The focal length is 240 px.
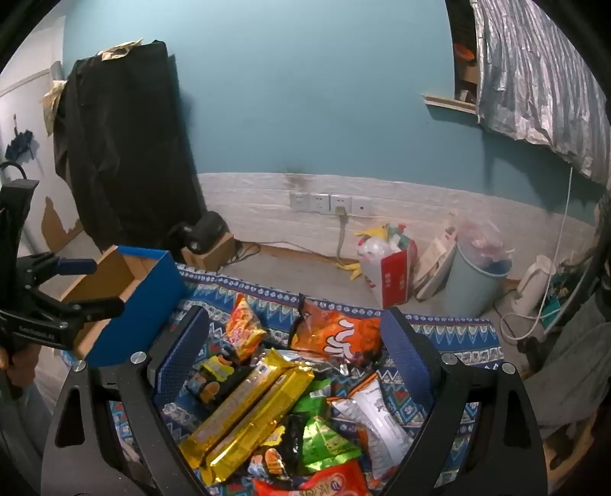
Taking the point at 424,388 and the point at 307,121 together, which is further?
the point at 307,121

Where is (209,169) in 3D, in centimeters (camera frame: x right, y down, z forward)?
(-41.6, -37.6, 104.3)

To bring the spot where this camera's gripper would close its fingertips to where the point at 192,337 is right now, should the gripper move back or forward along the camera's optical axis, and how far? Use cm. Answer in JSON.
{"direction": "back", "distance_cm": 3.9}

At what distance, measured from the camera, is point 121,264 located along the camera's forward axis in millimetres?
514

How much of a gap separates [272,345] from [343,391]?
14.6cm

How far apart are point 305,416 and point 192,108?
1.162 m

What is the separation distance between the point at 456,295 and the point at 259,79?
3.539ft

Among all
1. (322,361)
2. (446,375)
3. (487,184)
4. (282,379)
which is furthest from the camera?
(487,184)

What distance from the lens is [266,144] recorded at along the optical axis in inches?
34.38

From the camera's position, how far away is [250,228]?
3.834 feet

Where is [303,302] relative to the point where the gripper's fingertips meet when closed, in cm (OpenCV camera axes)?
(1.1, 4.9, 22.5)

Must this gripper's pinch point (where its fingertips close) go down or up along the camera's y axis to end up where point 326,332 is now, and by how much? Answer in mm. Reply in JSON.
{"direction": "down", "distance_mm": 83}

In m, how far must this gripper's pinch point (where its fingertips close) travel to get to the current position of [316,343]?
0.212

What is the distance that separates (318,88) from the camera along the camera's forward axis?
0.671 metres

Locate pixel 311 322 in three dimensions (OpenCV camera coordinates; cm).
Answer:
(2.3, 11.0, 32.9)

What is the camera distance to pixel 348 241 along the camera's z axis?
997mm

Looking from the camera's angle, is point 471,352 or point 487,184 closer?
point 471,352

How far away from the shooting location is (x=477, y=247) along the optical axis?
0.580m

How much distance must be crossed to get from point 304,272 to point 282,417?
0.823 m

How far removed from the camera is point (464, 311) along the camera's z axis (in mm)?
698

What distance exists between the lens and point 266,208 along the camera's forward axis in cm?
106.1

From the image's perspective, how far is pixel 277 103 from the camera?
755mm

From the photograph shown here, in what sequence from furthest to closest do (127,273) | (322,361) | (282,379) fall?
1. (127,273)
2. (322,361)
3. (282,379)

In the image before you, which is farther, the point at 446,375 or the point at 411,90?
the point at 411,90

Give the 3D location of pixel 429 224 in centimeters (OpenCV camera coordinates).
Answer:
(51.2, -8.4, 79.7)

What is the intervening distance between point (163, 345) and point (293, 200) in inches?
36.99

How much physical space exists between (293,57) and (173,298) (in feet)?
2.725
